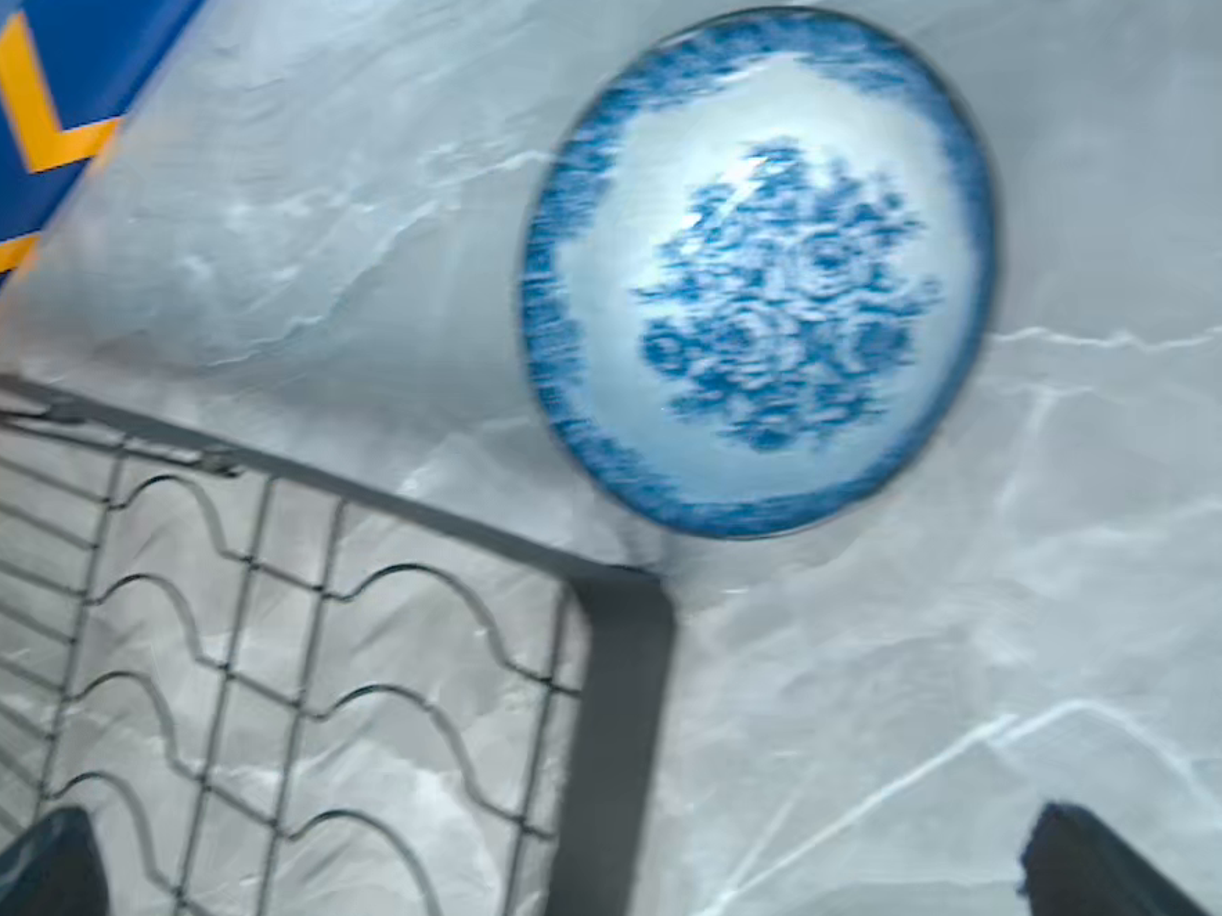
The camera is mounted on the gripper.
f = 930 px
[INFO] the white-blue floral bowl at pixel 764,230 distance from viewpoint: 27 cm
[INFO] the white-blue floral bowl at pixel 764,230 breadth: 12 cm
